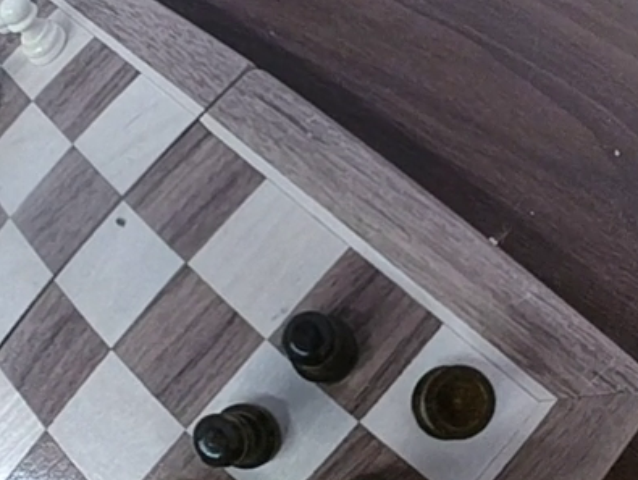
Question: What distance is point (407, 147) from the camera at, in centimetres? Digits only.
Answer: 16.9

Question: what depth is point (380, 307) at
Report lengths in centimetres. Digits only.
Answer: 12.9

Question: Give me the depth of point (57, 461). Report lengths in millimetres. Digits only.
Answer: 129

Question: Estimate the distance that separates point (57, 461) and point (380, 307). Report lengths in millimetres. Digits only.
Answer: 96

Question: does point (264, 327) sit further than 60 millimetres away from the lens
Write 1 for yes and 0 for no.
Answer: 1

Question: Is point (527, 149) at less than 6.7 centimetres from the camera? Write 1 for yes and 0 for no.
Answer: 0

